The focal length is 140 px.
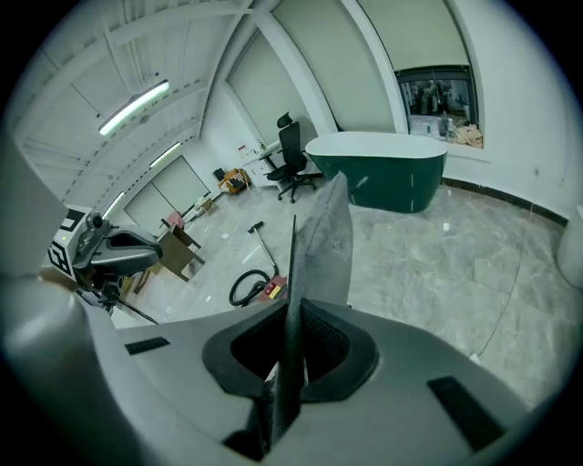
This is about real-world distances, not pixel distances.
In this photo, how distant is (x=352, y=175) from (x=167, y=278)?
3748mm

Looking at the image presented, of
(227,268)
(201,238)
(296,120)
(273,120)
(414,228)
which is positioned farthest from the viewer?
(201,238)

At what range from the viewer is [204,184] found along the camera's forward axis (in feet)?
17.432

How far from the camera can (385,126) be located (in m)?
1.120

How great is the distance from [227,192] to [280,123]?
11.779 ft

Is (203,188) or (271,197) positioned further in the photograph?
(203,188)

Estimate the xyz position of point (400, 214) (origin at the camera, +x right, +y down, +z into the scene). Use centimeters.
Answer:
(94.5, -15.9, 101.4)

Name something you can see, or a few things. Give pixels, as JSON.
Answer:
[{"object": "bag", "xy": [326, 238]}]

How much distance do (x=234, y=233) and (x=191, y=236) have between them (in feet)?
7.572

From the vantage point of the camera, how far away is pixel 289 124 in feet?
5.856

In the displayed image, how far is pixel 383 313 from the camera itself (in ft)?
2.042

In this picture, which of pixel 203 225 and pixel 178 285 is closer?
pixel 178 285

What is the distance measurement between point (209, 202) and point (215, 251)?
9.542ft

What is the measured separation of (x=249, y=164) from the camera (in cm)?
259.8

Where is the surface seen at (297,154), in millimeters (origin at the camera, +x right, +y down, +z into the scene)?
(86, -1129, 1830)

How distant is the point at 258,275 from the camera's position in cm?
128.8

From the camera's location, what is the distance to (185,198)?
5031 millimetres

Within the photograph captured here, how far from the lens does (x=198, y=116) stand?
295.1 centimetres
